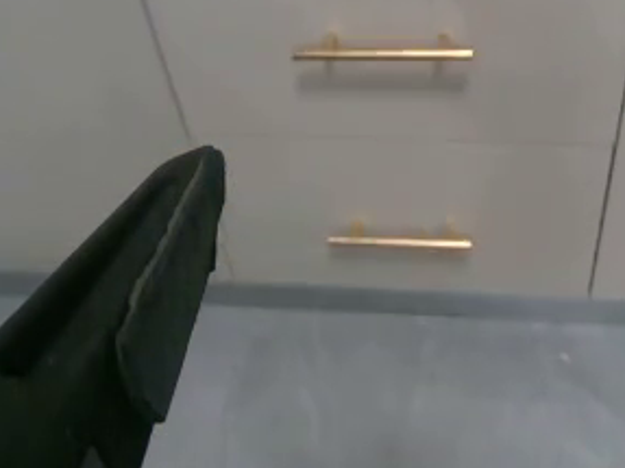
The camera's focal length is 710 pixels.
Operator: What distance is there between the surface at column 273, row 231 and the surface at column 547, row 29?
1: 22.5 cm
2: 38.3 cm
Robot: 2: 38.3 cm
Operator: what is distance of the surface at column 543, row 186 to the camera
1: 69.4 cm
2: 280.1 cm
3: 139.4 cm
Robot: 1: 69.4 cm
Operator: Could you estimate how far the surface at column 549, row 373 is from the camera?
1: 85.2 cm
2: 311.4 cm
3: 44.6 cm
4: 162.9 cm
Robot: 1: 85.2 cm
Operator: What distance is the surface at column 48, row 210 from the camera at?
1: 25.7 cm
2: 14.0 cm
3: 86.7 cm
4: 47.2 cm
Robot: 3: 86.7 cm
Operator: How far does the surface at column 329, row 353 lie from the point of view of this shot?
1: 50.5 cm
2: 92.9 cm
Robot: 2: 92.9 cm
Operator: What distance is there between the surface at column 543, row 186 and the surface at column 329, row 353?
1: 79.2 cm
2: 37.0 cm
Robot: 2: 37.0 cm
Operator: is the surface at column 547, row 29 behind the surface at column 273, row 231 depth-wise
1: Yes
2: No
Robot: 2: No
